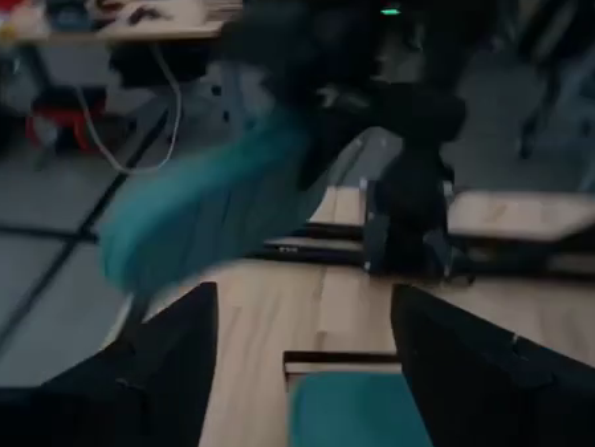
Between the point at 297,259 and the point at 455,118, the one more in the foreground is the point at 455,118.
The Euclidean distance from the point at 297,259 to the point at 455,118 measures seventeen inches.
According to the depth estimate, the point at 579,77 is seventy-five inches from the camera.
